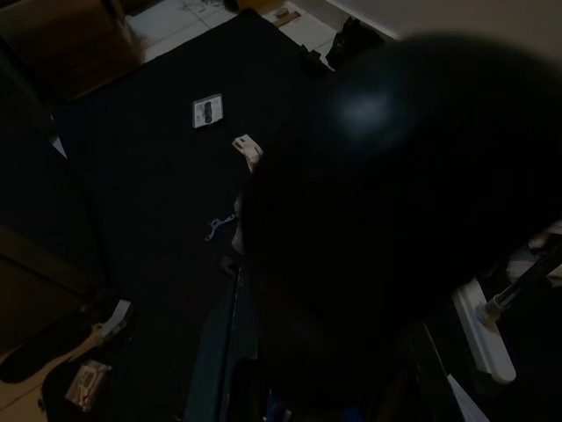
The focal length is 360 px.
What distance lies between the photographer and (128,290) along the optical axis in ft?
2.890

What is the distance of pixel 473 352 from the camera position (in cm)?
55.8

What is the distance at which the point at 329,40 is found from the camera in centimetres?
127.2

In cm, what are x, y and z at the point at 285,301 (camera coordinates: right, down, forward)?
(0.1, 1.6, 6.2)

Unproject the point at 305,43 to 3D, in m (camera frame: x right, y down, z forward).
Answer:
(0.084, -0.610, 1.295)

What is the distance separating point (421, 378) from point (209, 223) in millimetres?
898

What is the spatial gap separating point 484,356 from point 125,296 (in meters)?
0.771

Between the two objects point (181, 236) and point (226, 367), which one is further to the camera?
point (181, 236)

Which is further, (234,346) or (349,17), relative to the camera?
(349,17)

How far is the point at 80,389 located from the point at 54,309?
0.190 m

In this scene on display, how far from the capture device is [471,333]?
1.830 feet

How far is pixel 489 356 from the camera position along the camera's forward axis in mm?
532

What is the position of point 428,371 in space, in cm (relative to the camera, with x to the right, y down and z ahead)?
(2.7, 2.9, 6.4)

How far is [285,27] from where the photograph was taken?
137.1 cm

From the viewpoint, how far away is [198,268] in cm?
87.4

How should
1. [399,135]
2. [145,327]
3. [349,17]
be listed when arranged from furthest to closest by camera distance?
[349,17]
[145,327]
[399,135]

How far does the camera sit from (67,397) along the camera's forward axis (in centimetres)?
76.7

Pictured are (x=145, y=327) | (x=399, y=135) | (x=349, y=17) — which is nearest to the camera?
(x=399, y=135)

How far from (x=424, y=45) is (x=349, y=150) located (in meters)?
0.018

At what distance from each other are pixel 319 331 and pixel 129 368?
86.4cm

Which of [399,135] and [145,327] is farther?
[145,327]

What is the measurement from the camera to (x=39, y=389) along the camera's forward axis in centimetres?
80.1

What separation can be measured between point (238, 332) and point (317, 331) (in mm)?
17
